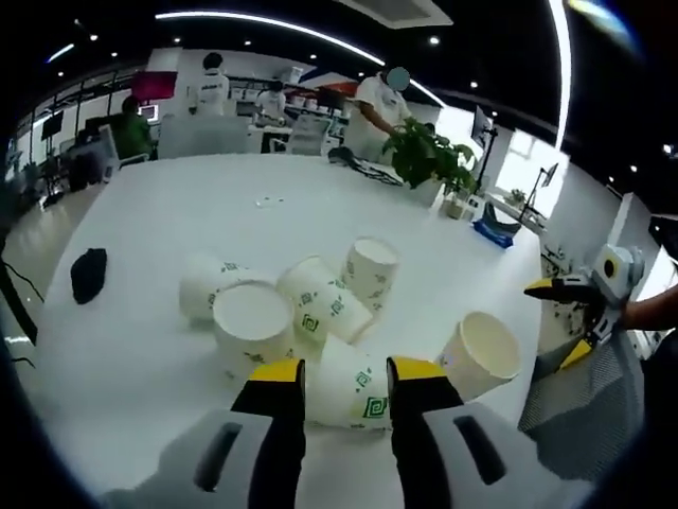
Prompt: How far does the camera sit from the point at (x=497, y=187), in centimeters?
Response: 433.7 centimeters

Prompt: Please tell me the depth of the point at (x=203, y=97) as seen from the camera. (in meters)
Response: 1.399 meters

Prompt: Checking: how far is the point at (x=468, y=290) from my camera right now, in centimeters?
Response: 37.8 centimeters

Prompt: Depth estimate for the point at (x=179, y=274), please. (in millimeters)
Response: 235 millimeters

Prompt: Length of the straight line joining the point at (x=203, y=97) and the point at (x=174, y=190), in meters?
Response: 1.853 meters

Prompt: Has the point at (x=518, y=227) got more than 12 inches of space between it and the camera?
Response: yes

